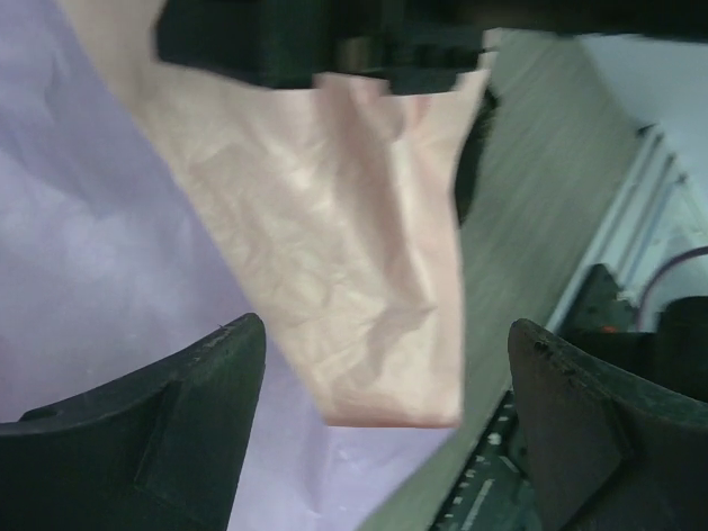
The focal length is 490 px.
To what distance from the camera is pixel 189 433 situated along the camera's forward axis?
96 millimetres

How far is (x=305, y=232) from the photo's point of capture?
28.6 cm

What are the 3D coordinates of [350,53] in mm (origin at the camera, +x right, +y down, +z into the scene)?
(-1, -60, 138)

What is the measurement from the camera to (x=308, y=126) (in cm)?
29.5

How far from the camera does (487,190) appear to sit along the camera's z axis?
0.367m

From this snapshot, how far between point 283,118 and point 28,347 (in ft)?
0.557

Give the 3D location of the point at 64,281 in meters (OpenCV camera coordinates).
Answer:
(-0.127, 0.007, 0.223)

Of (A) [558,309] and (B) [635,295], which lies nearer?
(A) [558,309]

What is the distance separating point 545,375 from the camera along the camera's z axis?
0.107 m

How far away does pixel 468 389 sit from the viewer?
333 millimetres

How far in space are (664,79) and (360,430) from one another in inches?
18.41

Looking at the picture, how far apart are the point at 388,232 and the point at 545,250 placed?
0.175m

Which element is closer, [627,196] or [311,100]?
[311,100]

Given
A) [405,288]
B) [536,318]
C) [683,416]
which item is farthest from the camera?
[536,318]

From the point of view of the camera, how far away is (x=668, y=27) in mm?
110

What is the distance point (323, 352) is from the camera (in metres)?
0.281

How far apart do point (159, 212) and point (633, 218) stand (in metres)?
0.437

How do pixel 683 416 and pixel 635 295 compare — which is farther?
pixel 635 295

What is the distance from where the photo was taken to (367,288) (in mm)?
296

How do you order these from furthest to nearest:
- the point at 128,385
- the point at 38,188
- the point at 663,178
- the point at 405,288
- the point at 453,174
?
the point at 663,178
the point at 453,174
the point at 405,288
the point at 38,188
the point at 128,385

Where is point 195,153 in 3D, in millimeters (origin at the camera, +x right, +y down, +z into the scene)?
(-82, -58, 260)

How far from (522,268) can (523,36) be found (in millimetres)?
207
